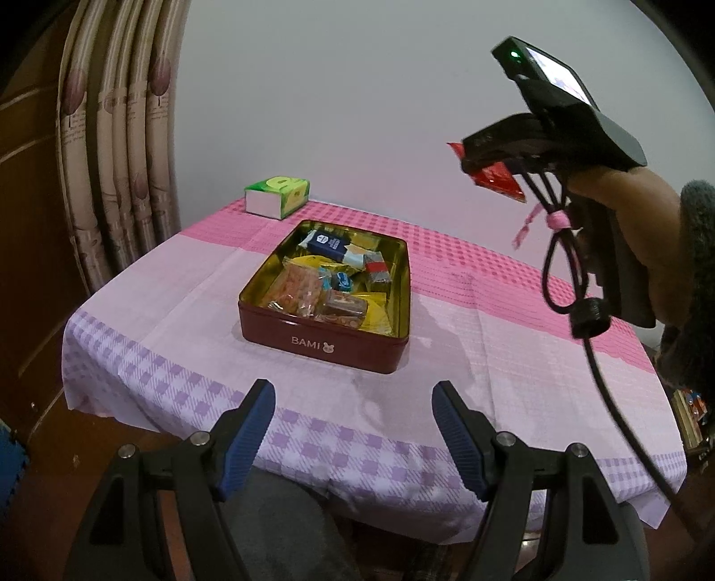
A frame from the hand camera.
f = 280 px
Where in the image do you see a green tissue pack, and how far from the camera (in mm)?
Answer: (277, 197), 514 millimeters
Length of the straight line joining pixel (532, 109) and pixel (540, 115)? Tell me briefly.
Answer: approx 9 millimeters
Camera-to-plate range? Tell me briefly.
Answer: No plate in view, so I can't say.
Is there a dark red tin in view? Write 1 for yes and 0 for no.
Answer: 1
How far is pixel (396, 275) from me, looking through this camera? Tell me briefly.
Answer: It's 409 millimeters away.
